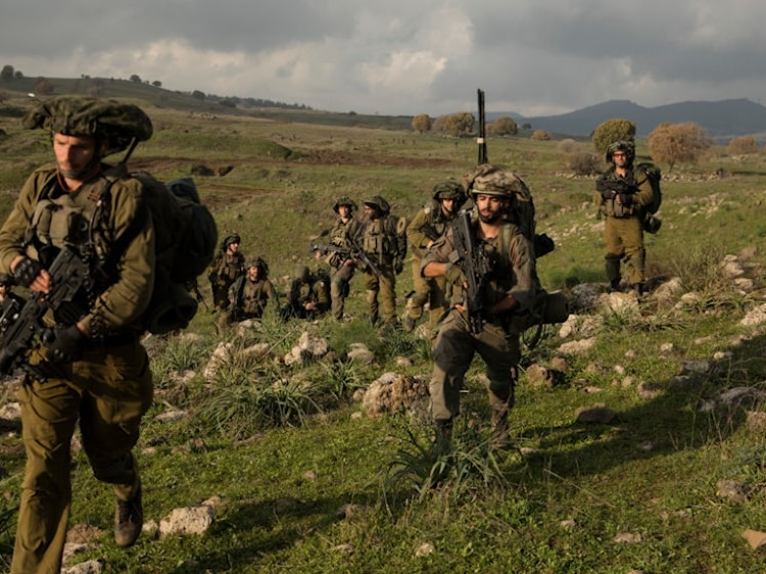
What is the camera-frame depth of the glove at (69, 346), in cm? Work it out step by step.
Edges: (48, 344), (85, 344)
True span parallel to the image plane ≈ 16.6 cm
Apparent span = 85 − 48 = 37 px
Focal length ≈ 700 px
Depth = focal length × true span / apparent span = 700 × 16.6 / 37 = 314.1 cm
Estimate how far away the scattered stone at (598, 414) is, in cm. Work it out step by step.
Edges: (575, 414), (616, 414)
True span parallel to the image plane ≈ 31.1 cm
Apparent span = 616 − 575 = 41 px
Depth = focal length × true span / apparent span = 700 × 31.1 / 41 = 531.0 cm
